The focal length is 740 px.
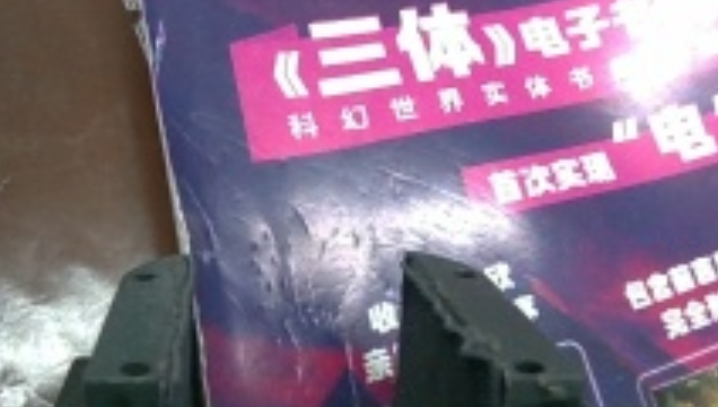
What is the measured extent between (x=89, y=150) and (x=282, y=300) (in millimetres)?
41

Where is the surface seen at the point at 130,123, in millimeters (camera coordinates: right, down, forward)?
(-40, -14, 125)

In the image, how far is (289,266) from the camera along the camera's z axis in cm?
12.1

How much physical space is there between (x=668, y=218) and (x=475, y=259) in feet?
0.118

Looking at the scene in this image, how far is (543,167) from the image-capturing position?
0.134 m

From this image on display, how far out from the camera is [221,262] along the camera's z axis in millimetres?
117

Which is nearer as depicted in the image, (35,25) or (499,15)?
(35,25)

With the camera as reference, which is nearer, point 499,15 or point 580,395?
point 580,395

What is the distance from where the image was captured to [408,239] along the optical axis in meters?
0.121

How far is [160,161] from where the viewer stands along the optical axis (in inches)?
4.89

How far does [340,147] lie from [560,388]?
0.238 feet

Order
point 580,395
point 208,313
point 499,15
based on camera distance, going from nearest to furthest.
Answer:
1. point 580,395
2. point 208,313
3. point 499,15

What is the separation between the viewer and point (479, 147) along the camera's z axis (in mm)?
141

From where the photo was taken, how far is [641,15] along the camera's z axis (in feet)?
0.545

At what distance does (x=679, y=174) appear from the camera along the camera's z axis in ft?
0.451

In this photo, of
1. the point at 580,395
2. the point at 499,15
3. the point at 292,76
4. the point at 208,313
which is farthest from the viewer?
the point at 499,15

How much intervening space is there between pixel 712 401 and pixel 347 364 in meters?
0.052

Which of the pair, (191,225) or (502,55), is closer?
(191,225)

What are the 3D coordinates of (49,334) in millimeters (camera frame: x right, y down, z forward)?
(-47, 19, 104)

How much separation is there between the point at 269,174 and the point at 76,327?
0.042m

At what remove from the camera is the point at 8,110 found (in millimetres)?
118

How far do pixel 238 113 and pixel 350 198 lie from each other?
0.081 feet

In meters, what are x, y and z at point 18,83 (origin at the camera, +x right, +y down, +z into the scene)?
(-0.059, -0.021, 0.121)
